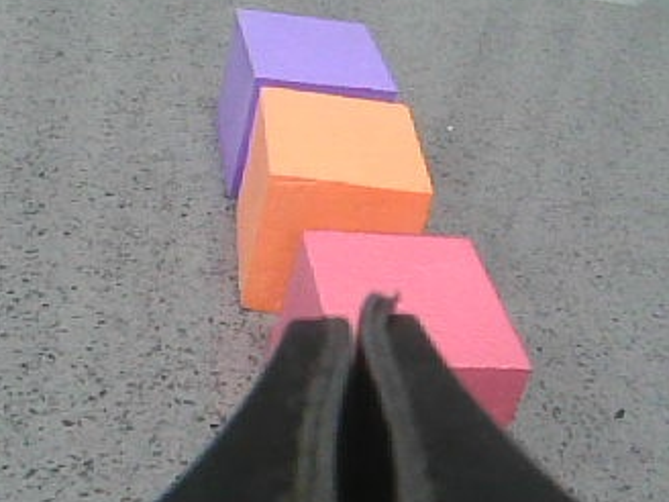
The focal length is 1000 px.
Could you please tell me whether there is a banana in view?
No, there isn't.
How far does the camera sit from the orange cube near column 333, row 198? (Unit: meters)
Approximately 0.341 m.
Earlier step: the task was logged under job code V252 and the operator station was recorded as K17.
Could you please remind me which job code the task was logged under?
The task was logged under job code V252.
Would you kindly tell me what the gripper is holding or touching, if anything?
The gripper doesn't appear to be holding anything, though its fingers overlap the pink cube in view and I can't tell whether they touch it.
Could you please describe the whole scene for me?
Three cubes, one purple, one orange and one pink, sit close together in a line on a grey speckled surface. The blurry dark fingers of a gripper reach in from the bottom of the view, in front of the pink cube.
